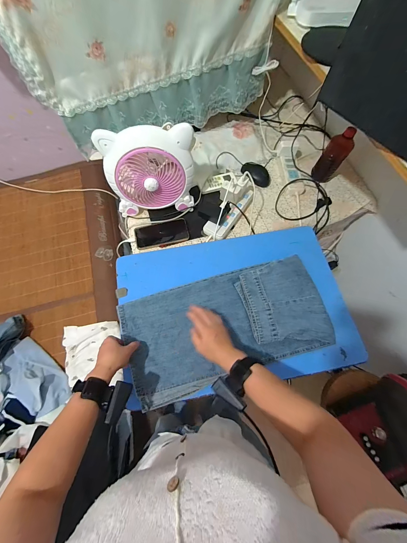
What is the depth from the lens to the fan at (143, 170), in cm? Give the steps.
Edges: (90, 138), (195, 138)
True size across the line of sight ≈ 28.6 cm
Size in pixels = 195 − 90 = 105 px
Focal length ≈ 230 px
Distance from the camera = focal length × true size / size in pixels = 230 × 28.6 / 105 = 62.6 cm
